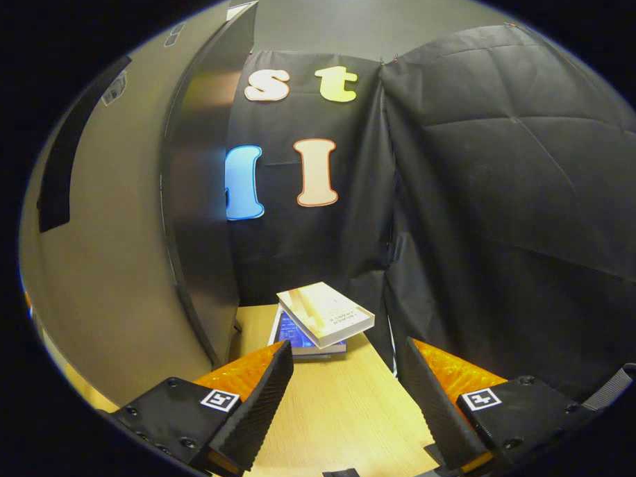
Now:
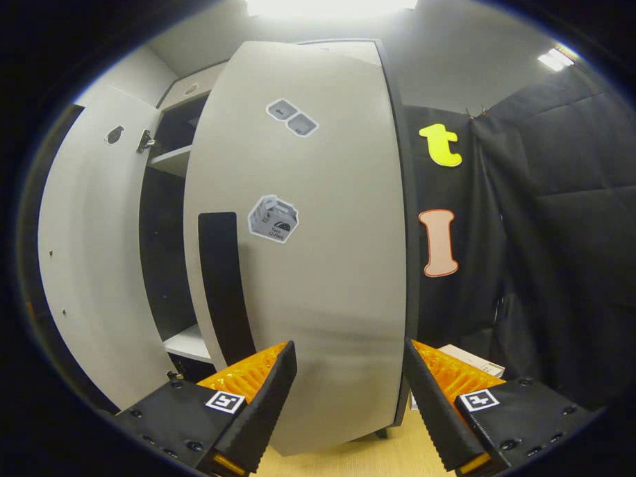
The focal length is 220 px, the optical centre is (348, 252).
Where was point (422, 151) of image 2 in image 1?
[312, 89]
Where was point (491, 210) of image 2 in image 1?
[382, 145]
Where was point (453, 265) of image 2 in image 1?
[332, 196]
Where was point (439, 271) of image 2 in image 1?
[314, 201]
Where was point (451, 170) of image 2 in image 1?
[341, 105]
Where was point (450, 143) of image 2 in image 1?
[348, 82]
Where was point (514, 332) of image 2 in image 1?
[409, 275]
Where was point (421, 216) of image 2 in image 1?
[297, 145]
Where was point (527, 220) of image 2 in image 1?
[418, 152]
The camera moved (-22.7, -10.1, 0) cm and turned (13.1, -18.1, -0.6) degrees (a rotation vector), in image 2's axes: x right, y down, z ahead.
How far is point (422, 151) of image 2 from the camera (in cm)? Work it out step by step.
Same point in image 1: (312, 89)
Lens distortion: too large to triangulate
Estimated depth ≈ 84.1 cm
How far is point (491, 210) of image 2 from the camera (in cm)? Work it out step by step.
Same point in image 1: (382, 145)
Lens distortion: too large to triangulate
Estimated depth ≈ 80.4 cm
